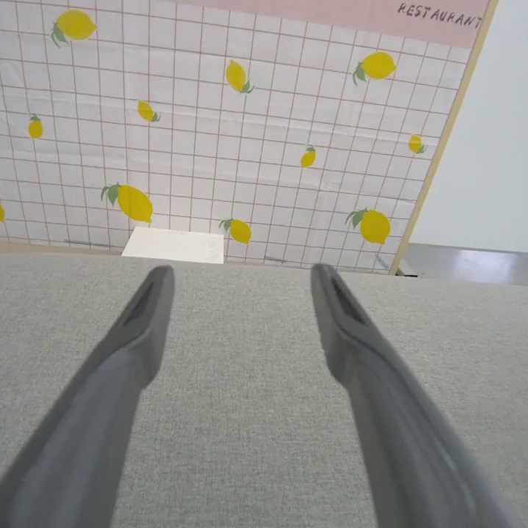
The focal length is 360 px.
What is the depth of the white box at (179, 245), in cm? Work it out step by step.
Physical size ≈ 22.3 cm
Edges: (128, 241), (224, 249)
Size in the image = √((224 − 128)² + (249 − 241)²) = 96 px
Distance = focal length × physical size / size in the image = 360 × 22.3 / 96 = 83.6 cm
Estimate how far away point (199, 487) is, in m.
0.181
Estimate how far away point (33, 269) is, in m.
0.352
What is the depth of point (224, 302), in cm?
32.0
